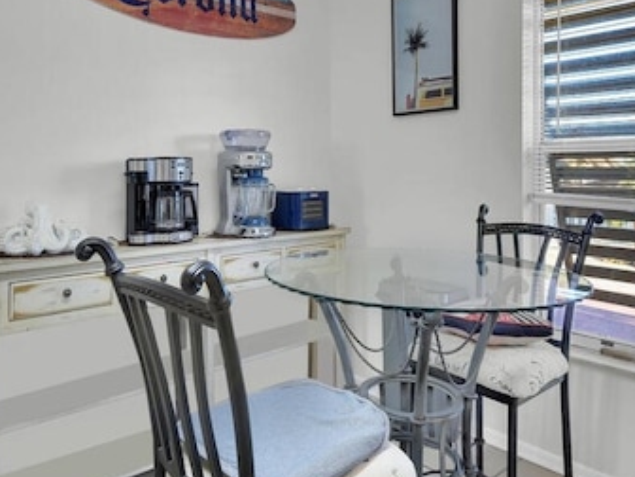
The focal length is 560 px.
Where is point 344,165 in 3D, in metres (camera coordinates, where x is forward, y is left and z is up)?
(3.33, -0.16, 0.45)

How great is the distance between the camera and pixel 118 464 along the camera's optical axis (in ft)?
7.65

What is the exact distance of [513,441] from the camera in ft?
5.86

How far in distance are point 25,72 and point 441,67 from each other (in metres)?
1.89

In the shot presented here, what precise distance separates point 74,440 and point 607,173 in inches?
91.9

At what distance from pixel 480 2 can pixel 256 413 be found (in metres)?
2.12

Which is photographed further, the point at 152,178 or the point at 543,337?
the point at 152,178

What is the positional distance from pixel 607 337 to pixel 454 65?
1.38 m

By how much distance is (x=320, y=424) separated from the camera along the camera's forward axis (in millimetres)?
1324

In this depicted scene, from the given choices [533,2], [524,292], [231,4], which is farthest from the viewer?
[231,4]

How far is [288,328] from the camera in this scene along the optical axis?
9.86 feet

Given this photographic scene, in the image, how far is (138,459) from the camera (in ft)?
7.84

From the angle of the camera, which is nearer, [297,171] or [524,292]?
[524,292]

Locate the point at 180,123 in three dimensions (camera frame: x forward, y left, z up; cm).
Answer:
(271, 67, 57)

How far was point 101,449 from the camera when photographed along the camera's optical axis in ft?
7.58

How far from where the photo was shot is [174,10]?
8.58 ft

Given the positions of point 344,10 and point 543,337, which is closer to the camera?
point 543,337

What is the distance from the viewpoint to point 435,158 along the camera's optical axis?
2.84m

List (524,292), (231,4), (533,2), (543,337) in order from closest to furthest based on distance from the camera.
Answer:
(524,292) → (543,337) → (533,2) → (231,4)

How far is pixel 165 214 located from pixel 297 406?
1.34m

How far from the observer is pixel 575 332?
239 cm

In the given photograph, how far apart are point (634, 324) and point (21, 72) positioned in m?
2.61

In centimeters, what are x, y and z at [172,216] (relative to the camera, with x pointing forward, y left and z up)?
(251, 64, 11)
